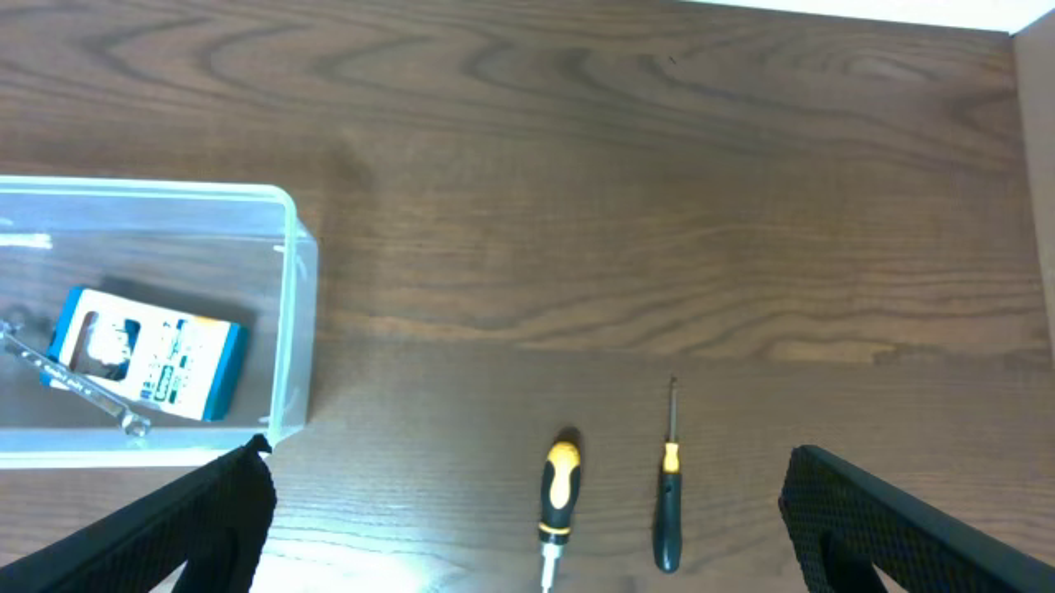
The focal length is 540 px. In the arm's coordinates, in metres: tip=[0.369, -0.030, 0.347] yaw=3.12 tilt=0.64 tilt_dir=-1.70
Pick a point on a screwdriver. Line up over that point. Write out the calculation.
Screwdriver: at (668, 508)
Spot straight below the gripper: (491, 425)
Error right in the picture ≈ 0.143 m
Error up in the picture ≈ -0.065 m
Picture right, in the arm's axes = (cos(yaw), sin(yaw)) = (cos(3.12), sin(3.12)) = (-1.000, 0.022)
Picture up, in the arm's axes = (-sin(yaw), cos(yaw)) = (-0.022, -1.000)
Move = error right · picture right + error up · picture up = 0.143 · (-1.000, 0.022) + (-0.065) · (-0.022, -1.000) = (-0.142, 0.068) m
Target = tip + move = (0.369, -0.030) + (-0.142, 0.068) = (0.227, 0.038) m
Length of the move = √((-0.142)² + 0.068²) = 0.157 m
Lined up to begin with (within 0.02 m)? 0.157 ≥ 0.02, so no
